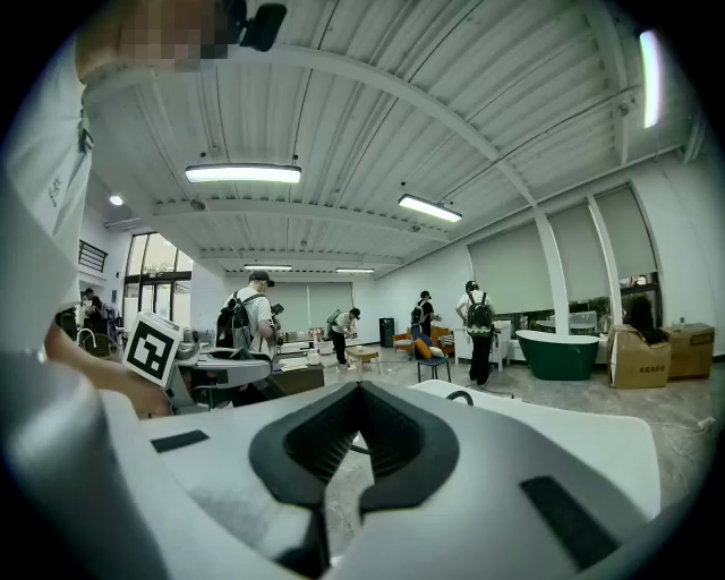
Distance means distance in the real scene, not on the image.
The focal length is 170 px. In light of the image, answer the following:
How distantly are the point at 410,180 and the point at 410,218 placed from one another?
98.5 cm

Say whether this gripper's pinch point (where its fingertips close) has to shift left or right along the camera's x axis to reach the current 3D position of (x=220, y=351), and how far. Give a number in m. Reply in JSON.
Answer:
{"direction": "left", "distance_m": 0.222}

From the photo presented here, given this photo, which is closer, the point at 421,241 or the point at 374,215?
the point at 374,215

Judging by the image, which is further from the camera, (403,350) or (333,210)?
(403,350)

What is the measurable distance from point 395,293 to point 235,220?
4.772 m

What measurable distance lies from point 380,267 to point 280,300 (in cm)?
317.3

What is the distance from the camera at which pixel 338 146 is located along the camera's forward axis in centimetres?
141.0

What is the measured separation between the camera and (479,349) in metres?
1.998

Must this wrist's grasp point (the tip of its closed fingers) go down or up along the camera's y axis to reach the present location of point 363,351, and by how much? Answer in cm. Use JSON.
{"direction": "down", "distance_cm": 103.4}

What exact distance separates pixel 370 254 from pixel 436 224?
195.3 cm

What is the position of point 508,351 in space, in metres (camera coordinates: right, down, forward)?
(2.634, 0.982, 2.470)

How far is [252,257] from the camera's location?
140.38 inches

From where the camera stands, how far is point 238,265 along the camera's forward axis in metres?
4.184

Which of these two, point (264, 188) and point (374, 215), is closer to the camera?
point (264, 188)

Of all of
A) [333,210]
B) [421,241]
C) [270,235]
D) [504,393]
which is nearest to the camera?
[504,393]

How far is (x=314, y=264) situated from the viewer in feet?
15.473

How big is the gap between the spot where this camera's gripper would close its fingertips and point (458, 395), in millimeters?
611

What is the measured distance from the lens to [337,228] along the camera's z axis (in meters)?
3.106

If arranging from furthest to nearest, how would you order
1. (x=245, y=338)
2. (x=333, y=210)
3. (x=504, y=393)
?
(x=333, y=210) > (x=504, y=393) > (x=245, y=338)

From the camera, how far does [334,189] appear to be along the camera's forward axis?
2.071m

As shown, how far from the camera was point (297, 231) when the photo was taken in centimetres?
307.8

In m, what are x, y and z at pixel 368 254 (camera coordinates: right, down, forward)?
(0.183, -1.183, 4.624)

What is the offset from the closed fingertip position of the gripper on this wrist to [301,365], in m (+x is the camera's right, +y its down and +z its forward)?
(-0.518, 0.541, 1.291)

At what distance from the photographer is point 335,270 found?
467.0 centimetres

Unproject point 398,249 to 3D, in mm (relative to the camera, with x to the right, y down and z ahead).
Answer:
(966, -1273, 4441)

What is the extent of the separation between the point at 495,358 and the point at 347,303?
403.9 cm

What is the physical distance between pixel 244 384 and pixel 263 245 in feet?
13.156
